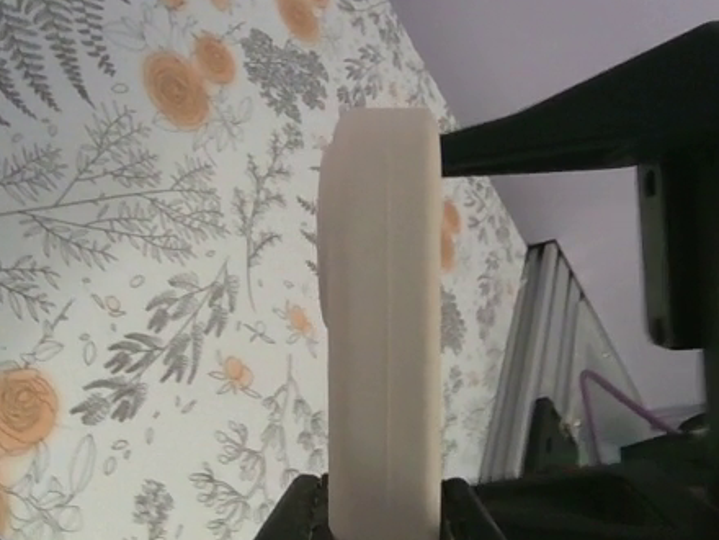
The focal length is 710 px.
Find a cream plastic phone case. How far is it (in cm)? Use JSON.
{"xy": [379, 328], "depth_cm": 7.3}
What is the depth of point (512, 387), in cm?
57.2
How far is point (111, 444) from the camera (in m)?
0.26
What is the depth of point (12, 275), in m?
0.25
